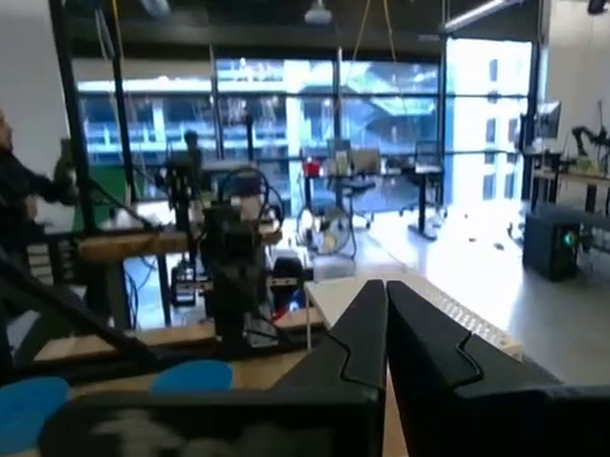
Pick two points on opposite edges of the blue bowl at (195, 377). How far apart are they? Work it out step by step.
True span ≈ 10.9 cm
Edge pixels: (156, 380), (231, 374)
Span in pixels = √((231 - 156)² + (380 - 374)²) = 75 px
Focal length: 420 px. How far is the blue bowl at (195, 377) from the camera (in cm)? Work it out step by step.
Distance from the camera = focal length · true span / span in pixels = 420 · 10.9 / 75 = 61.0 cm
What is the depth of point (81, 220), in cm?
178.5
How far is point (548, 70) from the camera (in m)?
4.87
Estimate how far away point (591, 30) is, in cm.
450.3
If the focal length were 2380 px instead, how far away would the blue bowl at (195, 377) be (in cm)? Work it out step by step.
Distance from the camera = focal length · true span / span in pixels = 2380 · 10.9 / 75 = 345.9 cm
